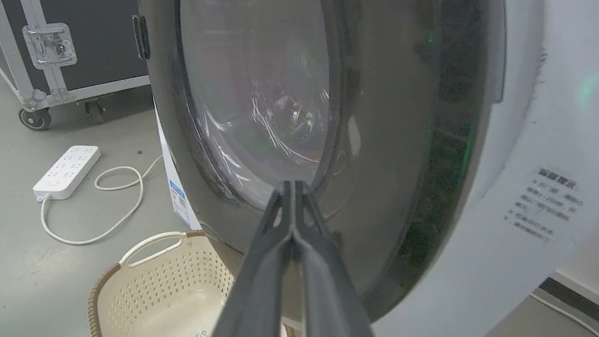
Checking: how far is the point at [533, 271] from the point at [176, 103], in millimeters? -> 449 millimeters
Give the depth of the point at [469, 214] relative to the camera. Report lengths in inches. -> 8.6 inches
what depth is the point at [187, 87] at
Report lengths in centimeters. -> 40.8 centimeters
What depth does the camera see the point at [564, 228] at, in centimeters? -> 18.1 centimeters
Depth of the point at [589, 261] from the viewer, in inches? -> 24.4 inches
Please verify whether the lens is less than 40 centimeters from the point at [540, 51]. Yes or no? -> Yes
